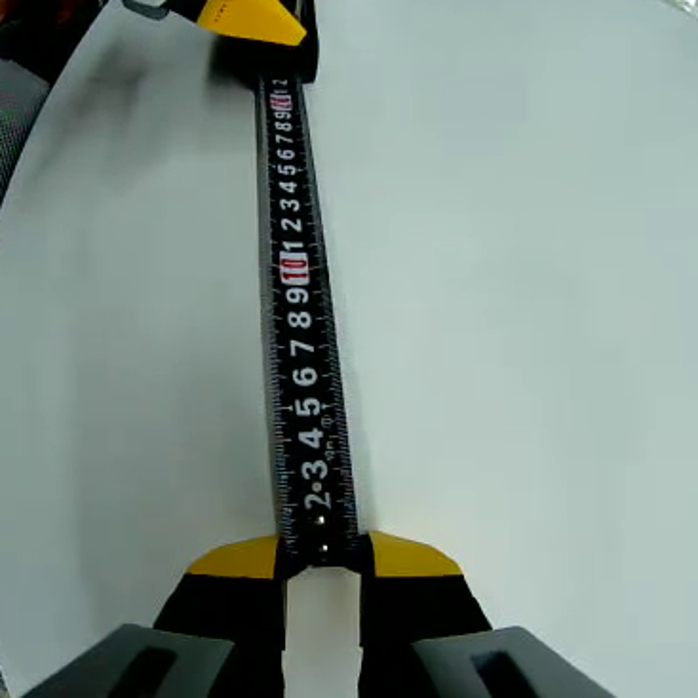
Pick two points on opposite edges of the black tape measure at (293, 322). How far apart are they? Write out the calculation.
Physical size ≈ 2.2 cm
Edges: (265, 326), (333, 318)
Size in pixels = √((333 - 265)² + (326 - 318)²) = 68 px
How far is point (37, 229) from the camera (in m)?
0.174
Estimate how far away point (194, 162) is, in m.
0.176
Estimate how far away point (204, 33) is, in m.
0.215
